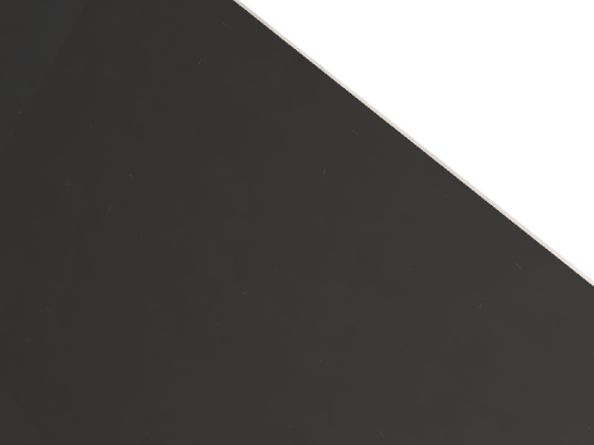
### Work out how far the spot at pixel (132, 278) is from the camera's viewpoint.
~1.35 m.

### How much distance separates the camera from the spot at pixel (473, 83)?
~0.37 m.

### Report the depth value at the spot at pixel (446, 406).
~1.06 m.

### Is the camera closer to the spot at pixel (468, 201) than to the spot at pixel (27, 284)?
Yes.

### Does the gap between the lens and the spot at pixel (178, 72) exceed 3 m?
No.

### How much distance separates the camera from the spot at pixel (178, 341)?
~1.29 m.

